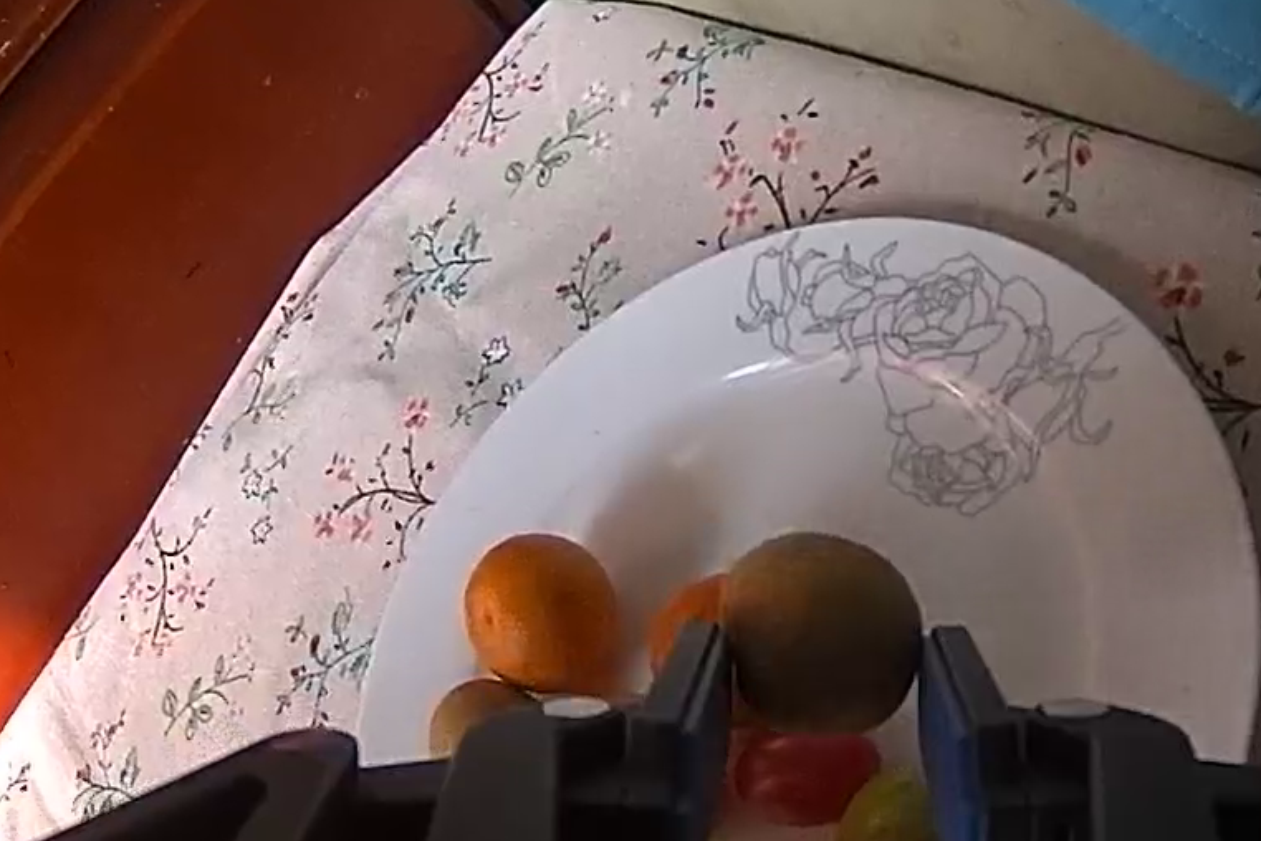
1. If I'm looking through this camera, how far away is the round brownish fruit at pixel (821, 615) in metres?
0.135
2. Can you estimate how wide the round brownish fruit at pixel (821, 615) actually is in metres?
0.022
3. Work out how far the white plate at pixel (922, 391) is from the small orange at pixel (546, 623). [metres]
0.090
